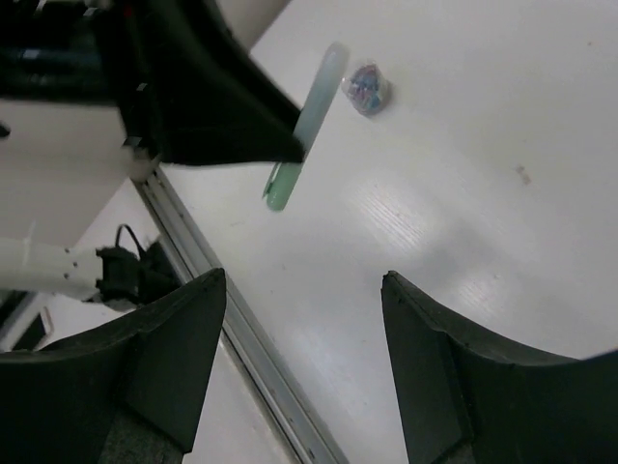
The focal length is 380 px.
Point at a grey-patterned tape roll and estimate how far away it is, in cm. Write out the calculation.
Location: (366, 87)
Endpoints: (354, 71), (381, 110)
Size in the image = sqrt((381 - 354)**2 + (110 - 71)**2) = 47 px
Real size ~ 6.7 cm
Distance from the camera = focal length * real size / size in the image = 380 * 6.7 / 47 = 54.2 cm
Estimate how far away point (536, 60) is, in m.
0.464
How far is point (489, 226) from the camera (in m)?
0.441
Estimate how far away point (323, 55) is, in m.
0.639
